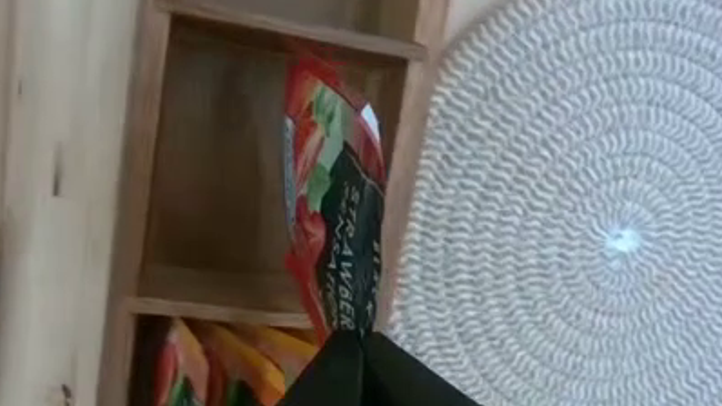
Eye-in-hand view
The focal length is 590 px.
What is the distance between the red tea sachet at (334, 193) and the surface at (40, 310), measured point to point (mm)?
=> 132 mm.
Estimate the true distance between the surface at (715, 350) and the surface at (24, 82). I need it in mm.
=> 287 mm.
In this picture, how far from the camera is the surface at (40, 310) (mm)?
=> 188 mm.
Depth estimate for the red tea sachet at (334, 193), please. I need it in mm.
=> 115 mm.
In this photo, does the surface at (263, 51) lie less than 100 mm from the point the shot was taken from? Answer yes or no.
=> No.
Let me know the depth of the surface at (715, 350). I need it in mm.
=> 261 mm.
